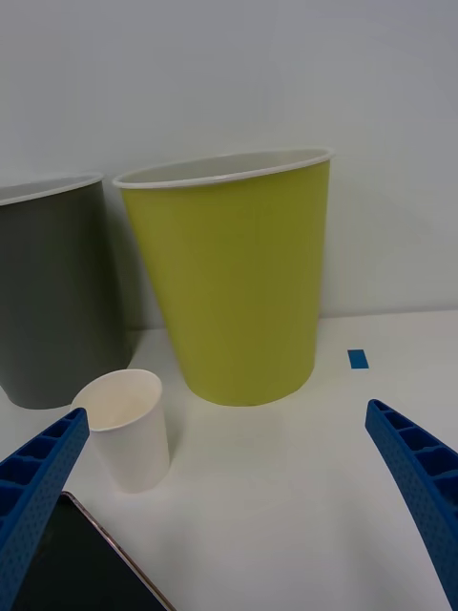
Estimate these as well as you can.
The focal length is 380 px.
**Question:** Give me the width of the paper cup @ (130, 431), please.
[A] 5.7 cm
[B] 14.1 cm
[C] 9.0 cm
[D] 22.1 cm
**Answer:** A

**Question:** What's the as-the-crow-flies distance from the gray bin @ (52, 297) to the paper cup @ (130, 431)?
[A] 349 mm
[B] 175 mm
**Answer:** B

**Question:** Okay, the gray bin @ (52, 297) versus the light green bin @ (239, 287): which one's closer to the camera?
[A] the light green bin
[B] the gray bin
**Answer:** A

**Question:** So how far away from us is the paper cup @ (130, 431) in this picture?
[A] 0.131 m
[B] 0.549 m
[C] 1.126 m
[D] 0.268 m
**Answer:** D

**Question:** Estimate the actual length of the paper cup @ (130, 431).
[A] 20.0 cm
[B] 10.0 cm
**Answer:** B

